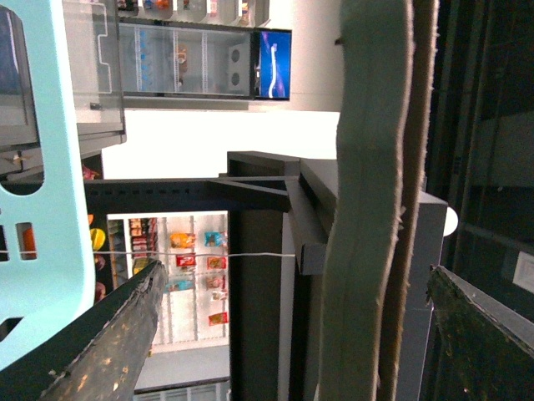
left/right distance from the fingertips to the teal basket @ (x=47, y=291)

left: 6.1 inches

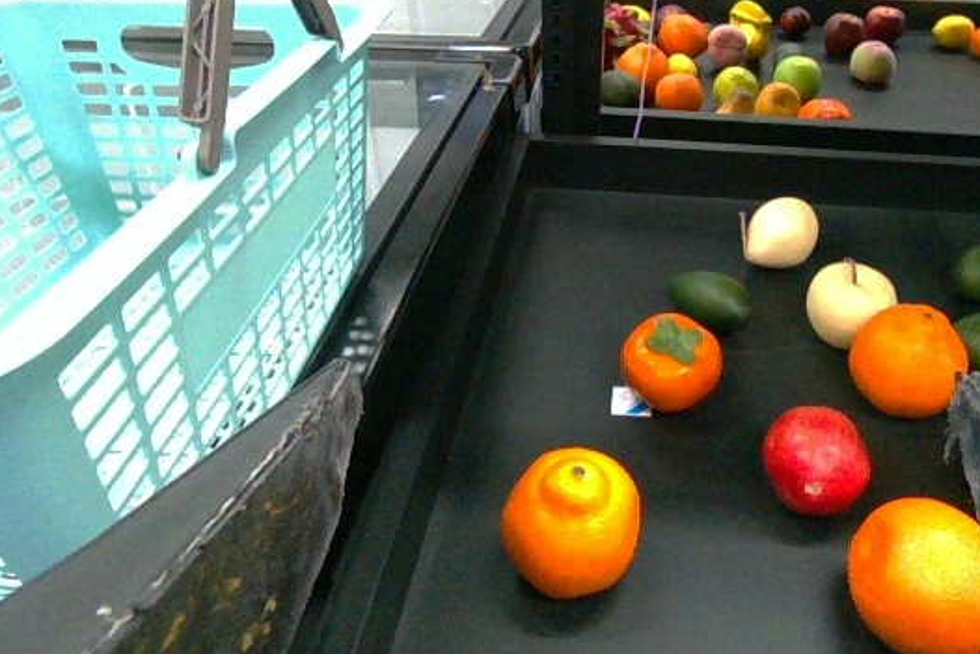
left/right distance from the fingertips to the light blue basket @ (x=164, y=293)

left: 6.7 inches

